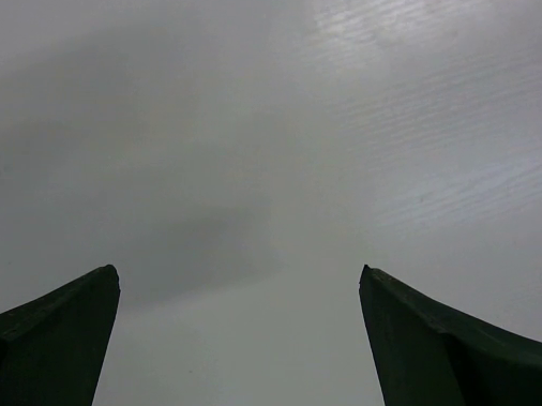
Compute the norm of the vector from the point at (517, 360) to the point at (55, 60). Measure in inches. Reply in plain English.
Estimated: 9.5 inches.
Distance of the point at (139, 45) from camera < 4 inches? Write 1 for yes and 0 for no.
0
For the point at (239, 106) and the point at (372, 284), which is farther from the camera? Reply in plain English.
The point at (239, 106) is further.
